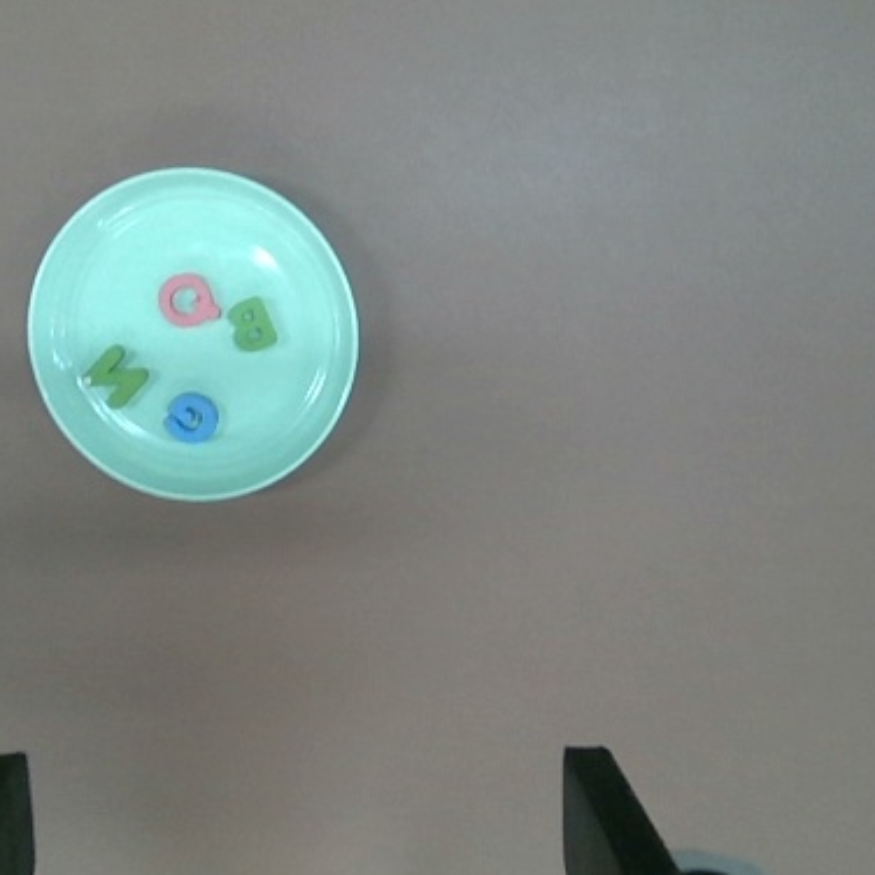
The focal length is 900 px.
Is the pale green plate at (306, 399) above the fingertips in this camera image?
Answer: Yes.
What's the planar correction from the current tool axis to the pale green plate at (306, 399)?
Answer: It's 2 cm to the left and 4 cm up in the gripper's frame.
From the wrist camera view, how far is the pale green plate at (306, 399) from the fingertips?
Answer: That's about 41 cm.
